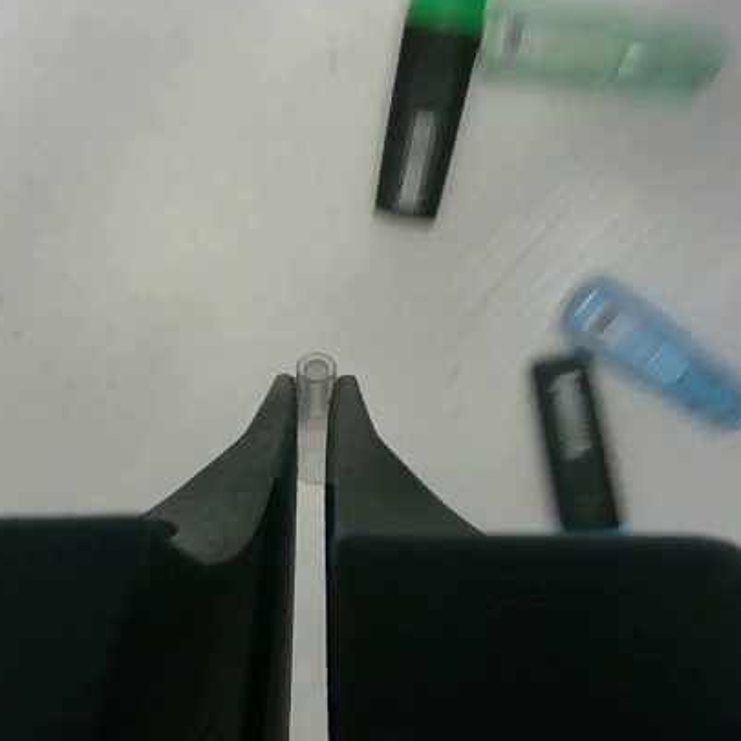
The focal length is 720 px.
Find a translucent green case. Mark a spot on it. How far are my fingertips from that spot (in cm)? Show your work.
Where the fingertips would meet: at (312, 425), depth ≈ 14.8 cm
Translucent green case: at (553, 41), depth ≈ 24.7 cm
Ahead = object depth - fingertip depth = 24.7 - 14.8 = 9.9 cm
Right of the fingertips ≈ 7.8 cm
Down from the fingertips ≈ -11.7 cm
Distance = √(ahead² + right² + down²) = √(9.9² + 7.8² + (-11.7)²) = 17.2 cm
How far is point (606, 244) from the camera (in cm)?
27.5
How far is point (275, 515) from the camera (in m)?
0.083
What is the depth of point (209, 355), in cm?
29.7
